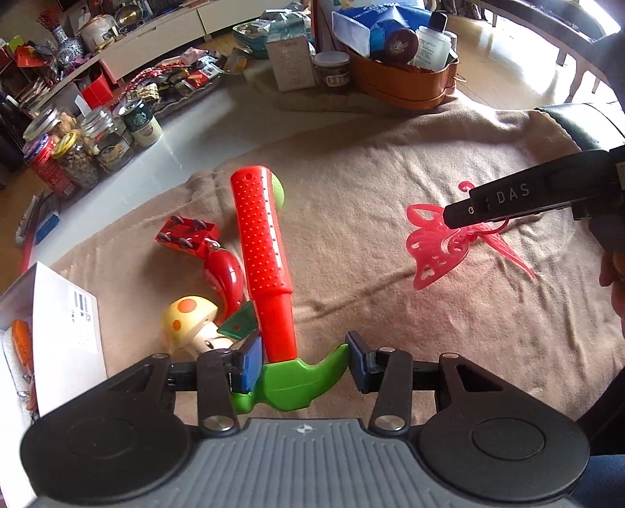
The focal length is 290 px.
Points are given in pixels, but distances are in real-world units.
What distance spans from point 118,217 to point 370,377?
0.475 m

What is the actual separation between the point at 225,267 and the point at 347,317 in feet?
0.437

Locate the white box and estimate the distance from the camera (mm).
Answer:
[59,312], 248 mm

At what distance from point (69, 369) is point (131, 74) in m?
2.207

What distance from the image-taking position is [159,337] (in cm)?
30.2

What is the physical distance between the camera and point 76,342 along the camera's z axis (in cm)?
25.8

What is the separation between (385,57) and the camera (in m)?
0.332

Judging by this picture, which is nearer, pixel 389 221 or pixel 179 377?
pixel 179 377

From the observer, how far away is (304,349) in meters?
0.276

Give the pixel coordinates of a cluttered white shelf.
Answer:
(164, 29)

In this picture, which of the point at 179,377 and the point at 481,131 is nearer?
the point at 179,377

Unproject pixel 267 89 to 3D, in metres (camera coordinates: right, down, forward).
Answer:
(-0.067, -0.321, 0.441)

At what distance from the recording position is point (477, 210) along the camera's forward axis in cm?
13.7

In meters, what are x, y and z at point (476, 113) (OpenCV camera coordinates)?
(0.265, -0.245, 0.346)

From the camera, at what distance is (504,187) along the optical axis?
114mm

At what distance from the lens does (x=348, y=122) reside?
0.411m

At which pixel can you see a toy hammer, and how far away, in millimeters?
(270,281), 150 millimeters

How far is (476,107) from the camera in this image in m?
0.351

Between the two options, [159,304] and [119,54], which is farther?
[119,54]

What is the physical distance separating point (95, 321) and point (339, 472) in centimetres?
39.6
